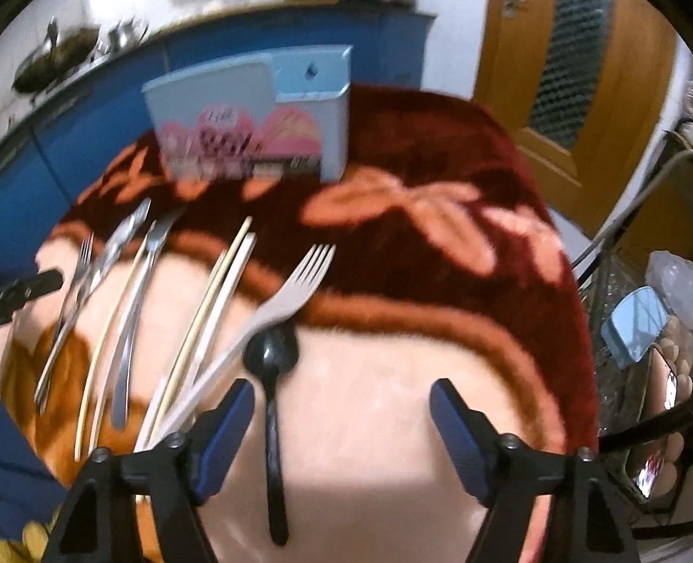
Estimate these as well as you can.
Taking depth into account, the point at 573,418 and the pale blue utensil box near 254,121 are 30.4 cm apart.
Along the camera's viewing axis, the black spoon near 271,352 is 13.4 cm out.
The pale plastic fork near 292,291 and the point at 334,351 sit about 4.0 cm from each other.
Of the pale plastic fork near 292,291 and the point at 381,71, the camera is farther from the point at 381,71.
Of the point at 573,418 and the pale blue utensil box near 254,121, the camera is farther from the pale blue utensil box near 254,121.
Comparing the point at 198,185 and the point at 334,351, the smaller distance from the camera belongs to the point at 334,351.
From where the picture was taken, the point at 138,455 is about 5.8 cm away.
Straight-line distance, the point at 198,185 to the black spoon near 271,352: 19.9 cm.
